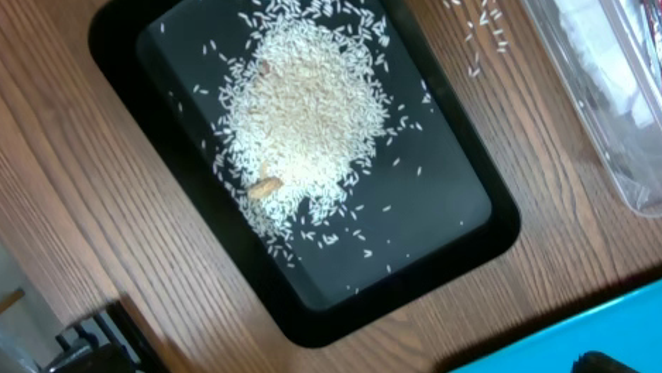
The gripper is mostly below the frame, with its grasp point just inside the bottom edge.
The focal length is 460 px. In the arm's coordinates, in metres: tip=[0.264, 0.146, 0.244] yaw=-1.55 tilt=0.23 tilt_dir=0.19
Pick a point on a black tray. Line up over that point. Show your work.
Black tray: at (448, 226)
Spot straight below the gripper: (367, 177)
Error right in the picture ≈ 0.061 m
Error up in the picture ≈ -0.037 m
Picture right, in the arm's axes = (cos(yaw), sin(yaw)) = (cos(-1.55), sin(-1.55)) = (0.021, -1.000)
Picture up, in the arm's axes = (-sin(yaw), cos(yaw)) = (1.000, 0.021)
Move = error right × picture right + error up × picture up = 0.061 × (0.021, -1.000) + (-0.037) × (1.000, 0.021) = (-0.036, -0.062) m
Goal = tip + move = (0.264, 0.146) + (-0.036, -0.062) = (0.228, 0.084) m
Length of the move = √((-0.036)² + (-0.062)²) = 0.072 m
Lined up to begin with (within 0.02 m)? 0.072 ≥ 0.02, so no
